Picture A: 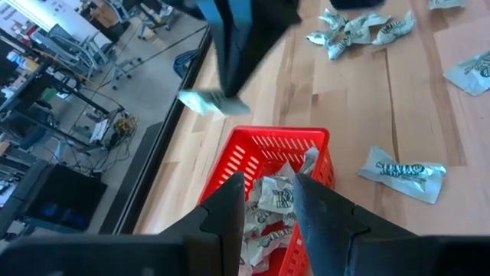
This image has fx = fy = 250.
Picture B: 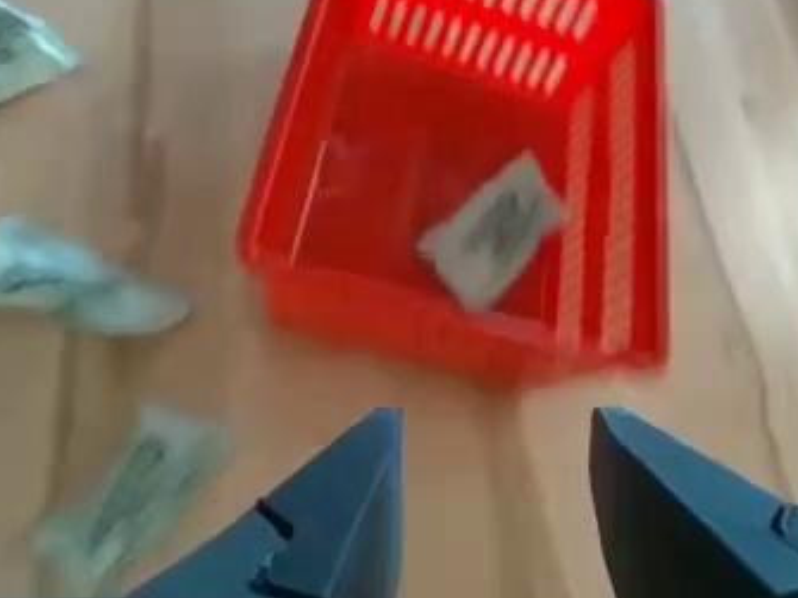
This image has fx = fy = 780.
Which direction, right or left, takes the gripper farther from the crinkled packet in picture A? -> left
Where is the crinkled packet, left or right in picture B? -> left
